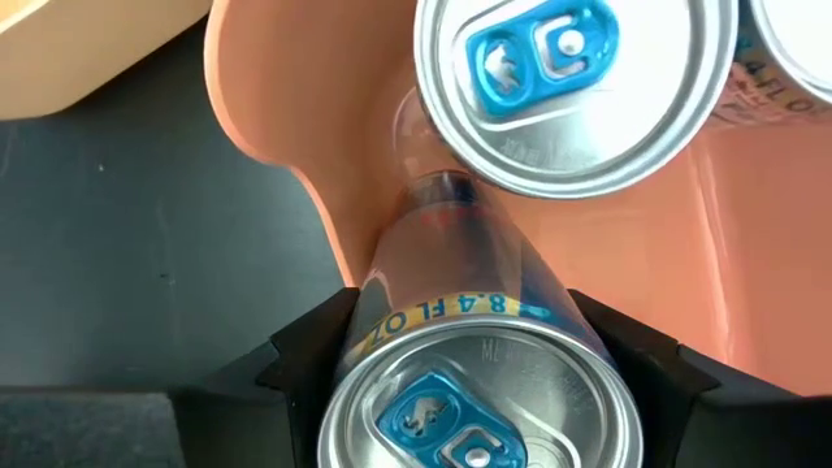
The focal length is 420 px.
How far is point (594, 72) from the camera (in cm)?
7.5
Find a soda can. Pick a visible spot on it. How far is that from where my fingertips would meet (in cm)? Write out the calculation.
Where the fingertips would meet: pixel (459, 312), depth ≈ 11.0 cm
Soda can: pixel (570, 85), depth ≈ 7.6 cm
Forward = object depth - fingertip depth = 7.6 - 11.0 = -3.4 cm
Right of the fingertips ≈ 1.7 cm
Down from the fingertips ≈ -4.7 cm
Straight-line distance = sqrt(forward^2 + right^2 + down^2) = sqrt((-3.4)^2 + 1.7^2 + (-4.7)^2) = 6.0 cm
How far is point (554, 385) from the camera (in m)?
0.067
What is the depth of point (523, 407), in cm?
6.8
